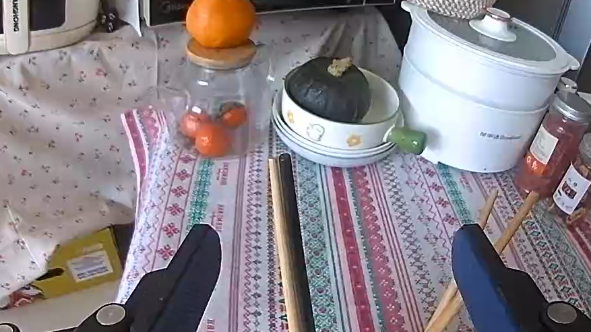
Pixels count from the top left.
* **gripper opening for the squash at pixel (326, 87):** 10.4 centimetres
* **measured depth of the squash at pixel (326, 87):** 48.5 centimetres
